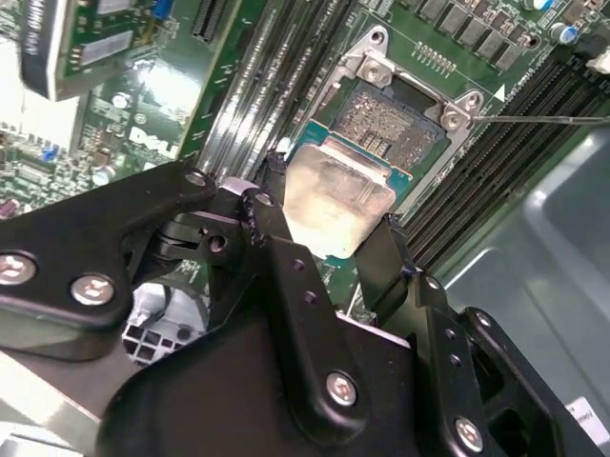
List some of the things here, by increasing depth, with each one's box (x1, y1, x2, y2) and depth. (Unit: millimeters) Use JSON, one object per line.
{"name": "green RAM module", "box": [20, 0, 154, 101], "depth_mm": 107}
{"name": "black memory slot", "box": [270, 0, 356, 142], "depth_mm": 162}
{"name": "green expansion card", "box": [0, 0, 610, 307], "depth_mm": 180}
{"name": "black memory slot", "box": [405, 53, 608, 271], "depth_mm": 196}

